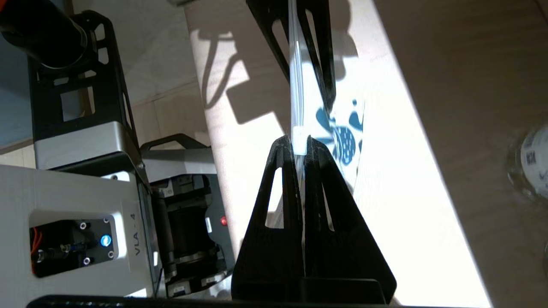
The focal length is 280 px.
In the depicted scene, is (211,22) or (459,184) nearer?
(459,184)

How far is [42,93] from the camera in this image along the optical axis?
470 mm

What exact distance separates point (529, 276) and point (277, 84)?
280 mm

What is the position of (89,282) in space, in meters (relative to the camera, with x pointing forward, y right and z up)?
(0.293, -0.200, -0.140)

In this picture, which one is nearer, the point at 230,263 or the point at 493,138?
the point at 493,138

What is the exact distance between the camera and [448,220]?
244 mm

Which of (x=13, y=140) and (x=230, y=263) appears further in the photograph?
(x=13, y=140)

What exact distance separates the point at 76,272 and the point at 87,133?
0.245 meters

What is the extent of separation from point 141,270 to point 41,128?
0.291m

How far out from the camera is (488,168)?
0.250 m

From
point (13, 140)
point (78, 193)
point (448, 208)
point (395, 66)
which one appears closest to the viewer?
point (448, 208)

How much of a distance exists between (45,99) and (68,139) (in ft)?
0.312

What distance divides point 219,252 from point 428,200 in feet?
2.178

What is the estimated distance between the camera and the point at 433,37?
282 millimetres

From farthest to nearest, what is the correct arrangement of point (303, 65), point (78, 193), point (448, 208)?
point (78, 193), point (448, 208), point (303, 65)

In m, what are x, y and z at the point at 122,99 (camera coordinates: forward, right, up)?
(0.471, -0.263, 0.090)

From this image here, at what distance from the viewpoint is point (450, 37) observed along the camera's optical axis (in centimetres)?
28.1

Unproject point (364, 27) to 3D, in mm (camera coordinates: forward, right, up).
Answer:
(292, 94, 132)

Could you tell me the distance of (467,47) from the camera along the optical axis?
10.89 inches

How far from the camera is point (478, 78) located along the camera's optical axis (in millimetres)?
269

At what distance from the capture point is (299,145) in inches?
4.48

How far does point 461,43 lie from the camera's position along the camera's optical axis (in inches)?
10.95

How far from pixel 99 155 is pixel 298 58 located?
421mm
